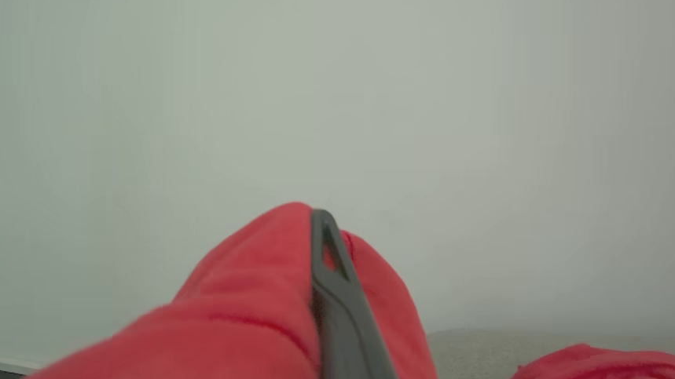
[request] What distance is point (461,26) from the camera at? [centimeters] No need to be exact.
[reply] About 49 centimeters
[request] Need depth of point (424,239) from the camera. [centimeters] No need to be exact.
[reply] About 59 centimeters
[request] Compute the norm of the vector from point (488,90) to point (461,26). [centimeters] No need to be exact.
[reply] About 9 centimeters
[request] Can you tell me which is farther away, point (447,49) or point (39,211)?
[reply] Point (39,211)
